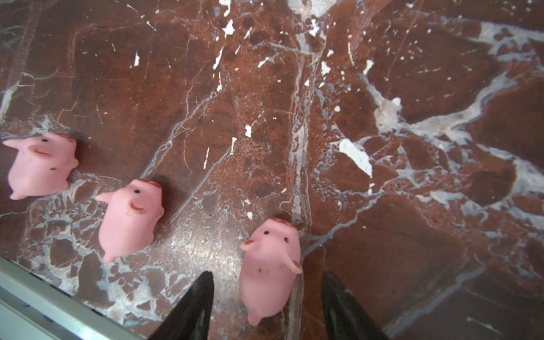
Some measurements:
Q1. Which way would you flick the pink pig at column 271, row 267, left or right from the camera's view, to shrink its gap to the pale-pink plastic pig figurine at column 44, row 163?
A1. left

Q2. After releasing the pink pig, which way in the camera image should the wrist move to get to the pale-pink plastic pig figurine, right or left?
A2. left

Q3. Suppose the image is rotated 180 degrees. Which of the pale-pink plastic pig figurine or the pink pig would end up nearer the top edge?
A3. the pink pig

Q4. If you index the photo as a matrix with rows counted from the top, does the pink pig sit in a later row than the pale-pink plastic pig figurine?
A4. yes

